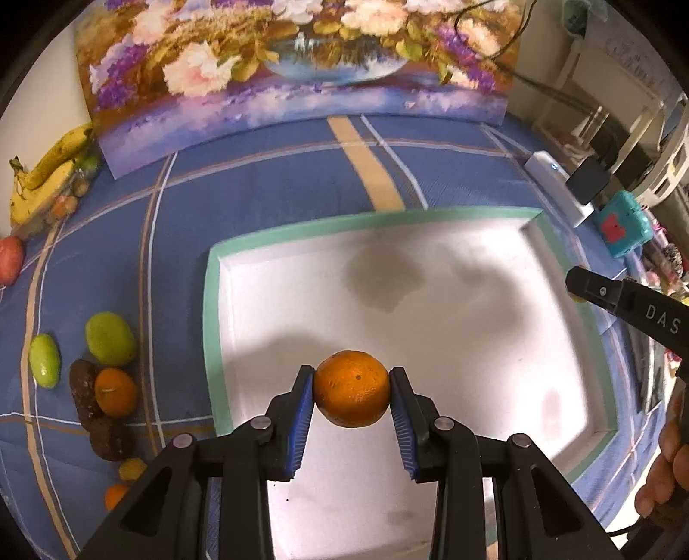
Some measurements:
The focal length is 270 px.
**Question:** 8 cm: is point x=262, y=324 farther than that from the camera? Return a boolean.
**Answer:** true

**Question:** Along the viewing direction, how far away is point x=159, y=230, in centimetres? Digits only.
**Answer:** 18.4

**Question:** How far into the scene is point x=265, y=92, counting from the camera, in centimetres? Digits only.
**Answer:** 21.6

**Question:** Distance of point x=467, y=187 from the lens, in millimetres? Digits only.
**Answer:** 231

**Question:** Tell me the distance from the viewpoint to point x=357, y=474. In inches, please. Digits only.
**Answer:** 5.3

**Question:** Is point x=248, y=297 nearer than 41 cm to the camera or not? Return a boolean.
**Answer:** true

